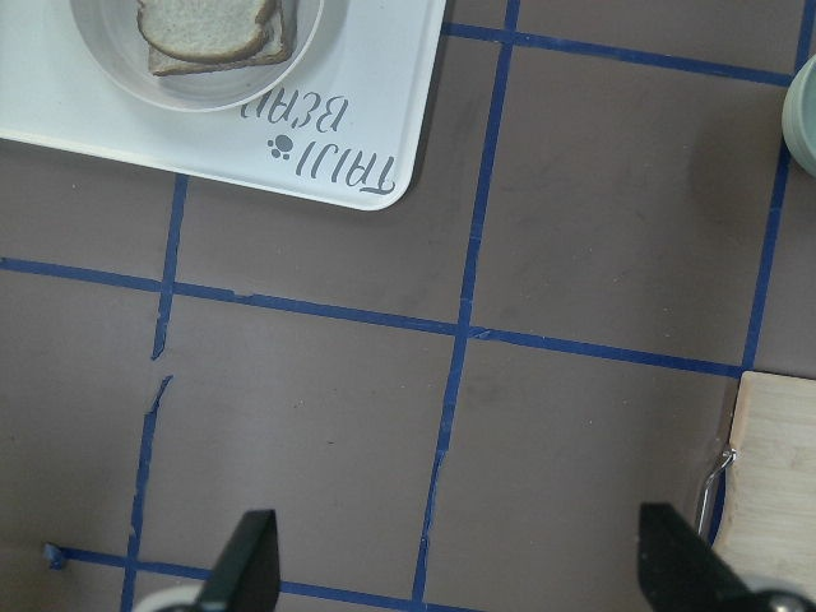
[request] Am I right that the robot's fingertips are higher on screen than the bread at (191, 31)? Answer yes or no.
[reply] no
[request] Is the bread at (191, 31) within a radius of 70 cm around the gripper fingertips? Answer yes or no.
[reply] yes
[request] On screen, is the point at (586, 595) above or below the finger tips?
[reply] below
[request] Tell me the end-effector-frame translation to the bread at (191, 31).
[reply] left: 17.8 cm, then up: 23.8 cm, then forward: 30.5 cm
